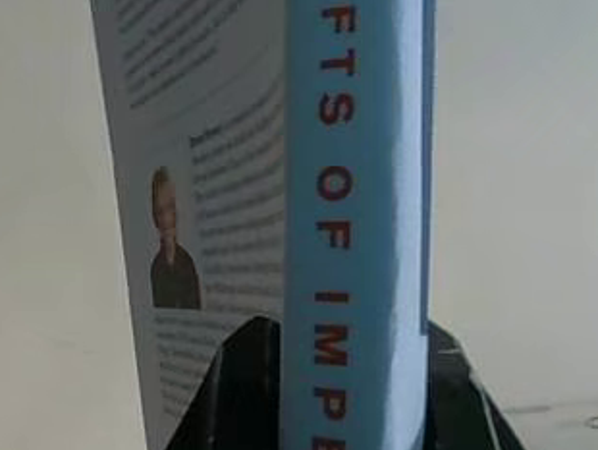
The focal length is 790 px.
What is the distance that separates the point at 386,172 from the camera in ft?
0.220

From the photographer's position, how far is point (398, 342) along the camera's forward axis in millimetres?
67

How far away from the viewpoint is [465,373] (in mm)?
80

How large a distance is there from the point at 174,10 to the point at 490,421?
10.3 centimetres

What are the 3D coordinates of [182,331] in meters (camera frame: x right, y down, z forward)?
(-0.024, 0.021, 0.157)

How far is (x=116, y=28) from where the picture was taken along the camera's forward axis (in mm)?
171

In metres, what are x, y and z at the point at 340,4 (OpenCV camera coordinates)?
(0.004, -0.019, 0.069)

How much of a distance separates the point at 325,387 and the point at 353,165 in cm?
1.9

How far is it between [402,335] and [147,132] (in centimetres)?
10.9

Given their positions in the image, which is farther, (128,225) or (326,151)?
(128,225)

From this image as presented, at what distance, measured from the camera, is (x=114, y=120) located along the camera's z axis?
6.95 inches

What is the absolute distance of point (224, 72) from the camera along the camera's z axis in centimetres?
13.4

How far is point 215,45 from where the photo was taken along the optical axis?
13.6cm

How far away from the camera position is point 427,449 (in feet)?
0.235

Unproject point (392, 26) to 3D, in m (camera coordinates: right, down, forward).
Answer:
(0.008, -0.017, 0.068)

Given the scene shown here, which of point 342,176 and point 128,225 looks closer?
point 342,176

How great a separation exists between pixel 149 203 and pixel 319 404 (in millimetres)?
107

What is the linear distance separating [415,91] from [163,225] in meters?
0.101

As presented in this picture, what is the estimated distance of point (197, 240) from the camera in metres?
0.148
